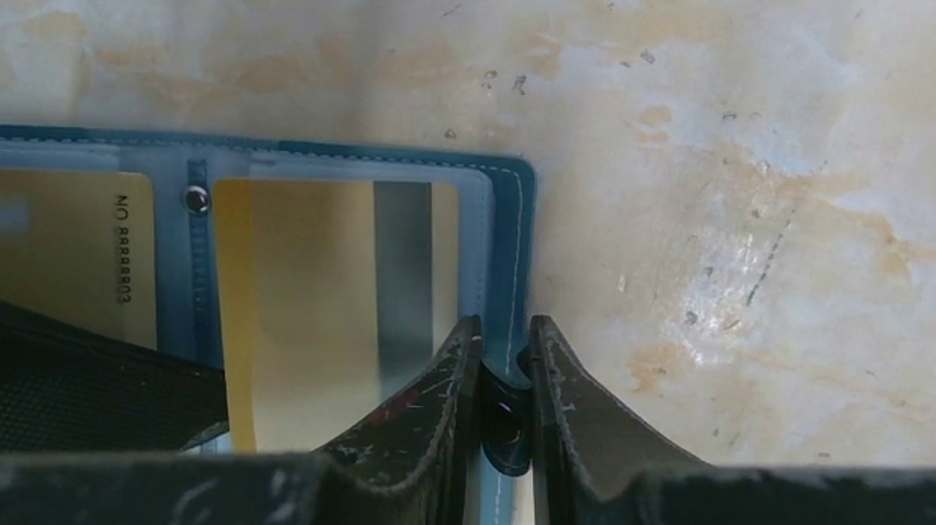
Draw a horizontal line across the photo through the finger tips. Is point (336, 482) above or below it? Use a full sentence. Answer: In the photo, point (336, 482) is below the finger tips.
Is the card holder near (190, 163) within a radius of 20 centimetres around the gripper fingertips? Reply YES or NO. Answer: YES.
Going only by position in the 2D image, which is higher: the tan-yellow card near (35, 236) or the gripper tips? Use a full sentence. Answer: In the 2D image, the tan-yellow card near (35, 236) appears higher than the gripper tips.
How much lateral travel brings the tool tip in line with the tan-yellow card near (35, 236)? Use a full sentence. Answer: Seen from the wrist camera, the tan-yellow card near (35, 236) is offset from the fingertips by 9.8 centimetres left.
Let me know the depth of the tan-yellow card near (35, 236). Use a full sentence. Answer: The tan-yellow card near (35, 236) has a depth from the camera of 13.4 centimetres.
